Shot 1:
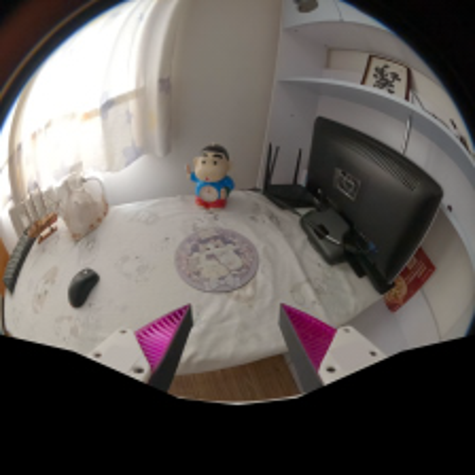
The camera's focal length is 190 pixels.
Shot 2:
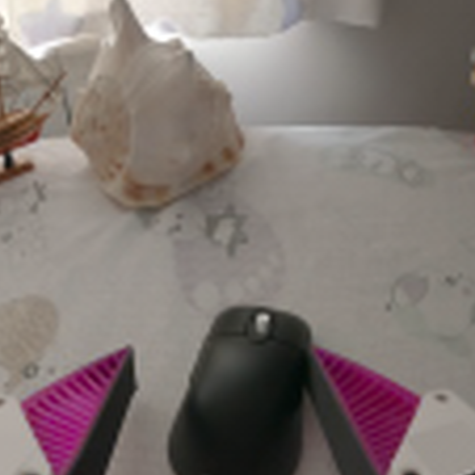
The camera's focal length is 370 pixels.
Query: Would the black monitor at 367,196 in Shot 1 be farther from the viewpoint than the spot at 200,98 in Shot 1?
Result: Nope.
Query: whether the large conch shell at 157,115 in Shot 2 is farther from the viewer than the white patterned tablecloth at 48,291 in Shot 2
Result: Yep.
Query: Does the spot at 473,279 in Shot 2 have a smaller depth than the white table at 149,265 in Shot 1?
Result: Yep.
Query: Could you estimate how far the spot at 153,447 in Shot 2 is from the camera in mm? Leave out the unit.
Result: 173
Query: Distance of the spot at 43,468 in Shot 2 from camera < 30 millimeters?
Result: Nope.
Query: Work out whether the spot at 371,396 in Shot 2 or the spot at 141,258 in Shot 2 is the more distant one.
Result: spot at 141,258 in Shot 2
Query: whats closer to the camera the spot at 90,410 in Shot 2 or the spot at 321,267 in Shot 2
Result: spot at 90,410 in Shot 2
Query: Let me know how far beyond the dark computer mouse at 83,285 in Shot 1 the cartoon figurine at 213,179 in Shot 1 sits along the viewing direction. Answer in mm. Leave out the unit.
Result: 227
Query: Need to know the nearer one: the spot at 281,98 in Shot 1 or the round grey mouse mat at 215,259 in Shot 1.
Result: round grey mouse mat at 215,259 in Shot 1
